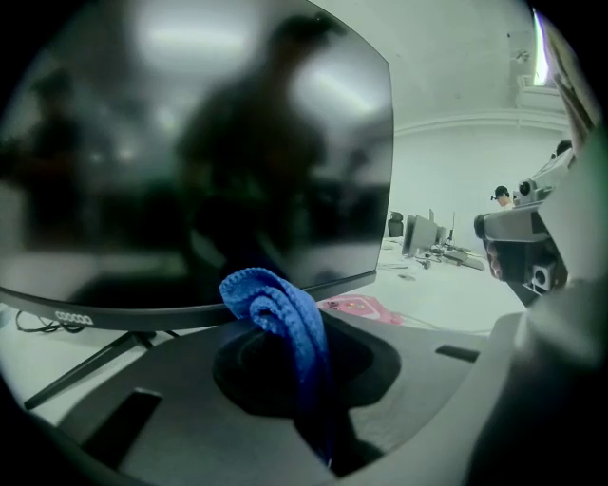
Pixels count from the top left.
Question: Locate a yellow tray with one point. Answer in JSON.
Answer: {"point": null}

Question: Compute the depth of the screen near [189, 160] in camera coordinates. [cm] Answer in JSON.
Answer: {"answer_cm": 6.7}

